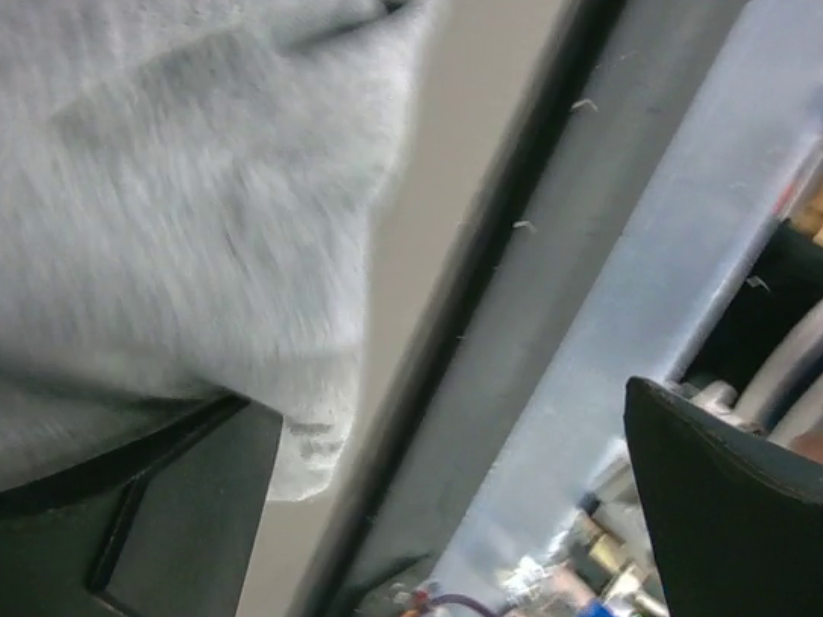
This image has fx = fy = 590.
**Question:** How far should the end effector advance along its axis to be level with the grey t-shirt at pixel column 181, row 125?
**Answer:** approximately 0.032 metres

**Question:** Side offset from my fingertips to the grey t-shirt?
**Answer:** 0.058 metres left

